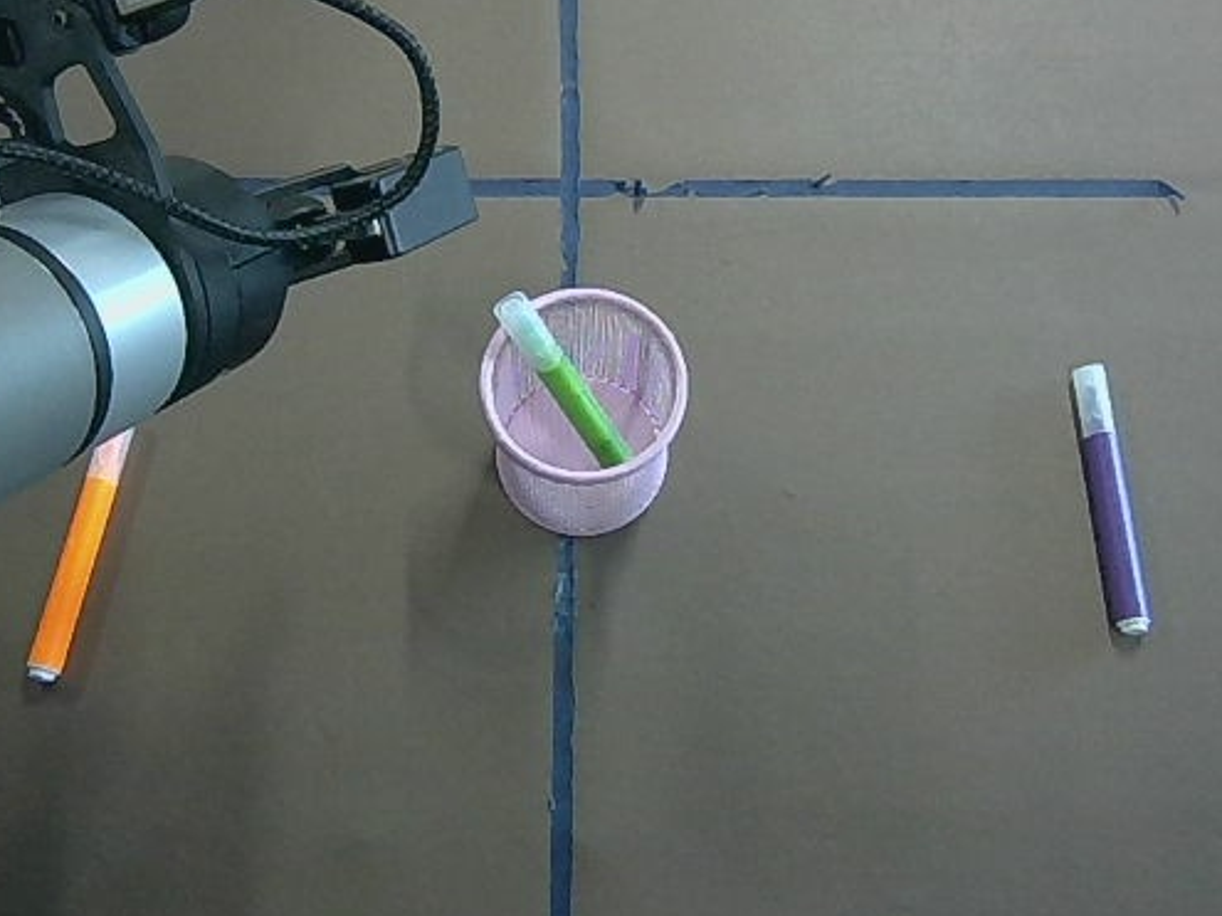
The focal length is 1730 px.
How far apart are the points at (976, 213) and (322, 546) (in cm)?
37.4
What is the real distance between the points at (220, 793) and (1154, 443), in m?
0.478
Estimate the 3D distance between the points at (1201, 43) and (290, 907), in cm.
64.5
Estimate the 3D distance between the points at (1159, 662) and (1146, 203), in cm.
24.1
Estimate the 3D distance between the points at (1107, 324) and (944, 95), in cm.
15.3
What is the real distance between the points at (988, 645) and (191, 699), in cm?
37.6
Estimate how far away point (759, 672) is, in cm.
80.9
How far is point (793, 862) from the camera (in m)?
0.784
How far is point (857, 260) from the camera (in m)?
0.885
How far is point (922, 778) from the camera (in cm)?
79.1
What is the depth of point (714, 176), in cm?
90.1
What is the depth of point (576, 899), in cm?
77.3
